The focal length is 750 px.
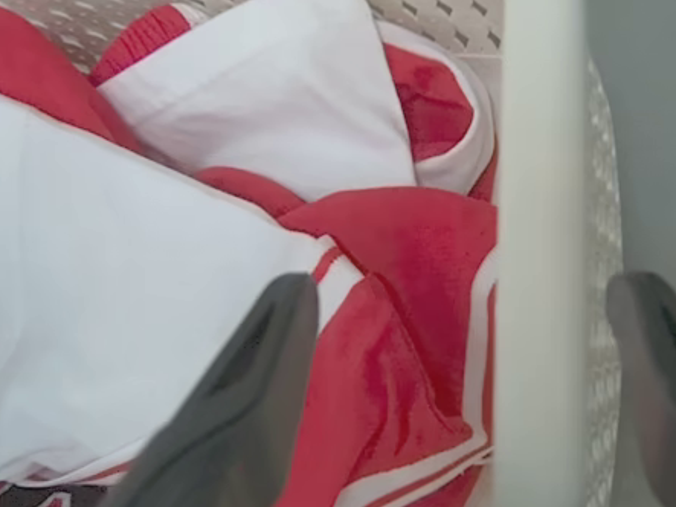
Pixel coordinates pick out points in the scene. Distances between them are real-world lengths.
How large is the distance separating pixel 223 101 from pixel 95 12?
5.7 centimetres

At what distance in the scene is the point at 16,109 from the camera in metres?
0.228

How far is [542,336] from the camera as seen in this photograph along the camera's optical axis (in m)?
0.091

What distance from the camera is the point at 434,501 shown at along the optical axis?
0.723ft

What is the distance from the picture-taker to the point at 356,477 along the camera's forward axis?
213 mm

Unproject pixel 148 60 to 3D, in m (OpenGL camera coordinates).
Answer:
(-0.056, 0.059, -0.233)

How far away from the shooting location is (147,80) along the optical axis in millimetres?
234

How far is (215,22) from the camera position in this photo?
221mm

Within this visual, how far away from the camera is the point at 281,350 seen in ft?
0.317

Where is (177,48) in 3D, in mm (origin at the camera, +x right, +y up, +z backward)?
(-46, 61, -228)

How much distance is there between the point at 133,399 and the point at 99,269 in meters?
0.039

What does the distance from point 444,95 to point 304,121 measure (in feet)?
0.138

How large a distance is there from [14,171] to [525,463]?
0.191 m

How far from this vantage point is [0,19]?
0.776ft

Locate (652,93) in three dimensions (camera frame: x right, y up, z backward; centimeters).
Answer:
(10.2, 5.2, -23.0)

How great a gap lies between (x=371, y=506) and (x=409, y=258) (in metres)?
0.072

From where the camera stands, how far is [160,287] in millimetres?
221
